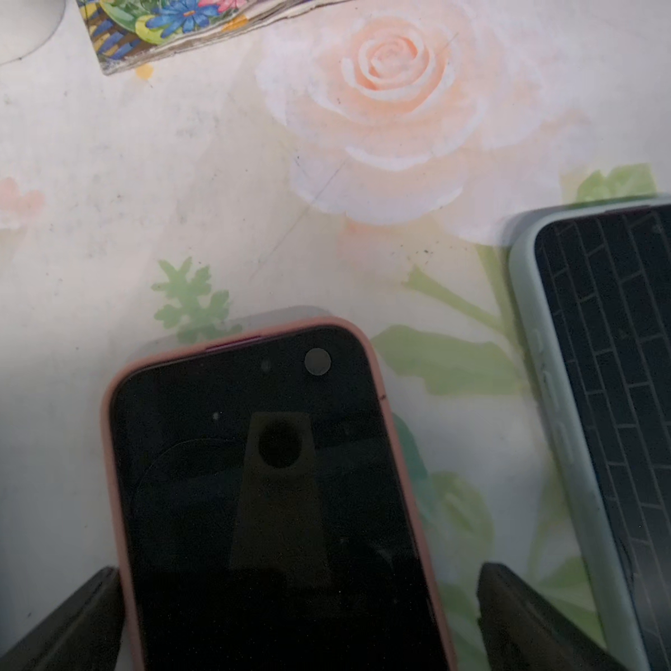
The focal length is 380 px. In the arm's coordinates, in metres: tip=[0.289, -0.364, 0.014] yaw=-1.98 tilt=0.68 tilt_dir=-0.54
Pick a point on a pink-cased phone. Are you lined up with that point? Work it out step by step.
Pink-cased phone: pixel (230, 343)
Going straight down, the gripper lands at: (301, 572)
Offset right in the picture: about -0.019 m
Offset up in the picture: about 0.054 m
Picture right, in the arm's axes = (cos(yaw), sin(yaw)) = (cos(-1.98), sin(-1.98)) = (-0.398, -0.917)
Picture up, in the arm's axes = (-sin(yaw), cos(yaw)) = (0.917, -0.398)
Move = offset right * picture right + offset up * picture up = -0.019 * (-0.398, -0.917) + 0.054 * (0.917, -0.398) = (0.057, -0.004) m
Target = tip + move = (0.289, -0.364) + (0.057, -0.004) = (0.346, -0.368) m
Length of the move = sqrt(0.057^2 + (-0.004)^2) = 0.057 m
Lined up (within 0.02 m)? 0.057 >= 0.02, so no
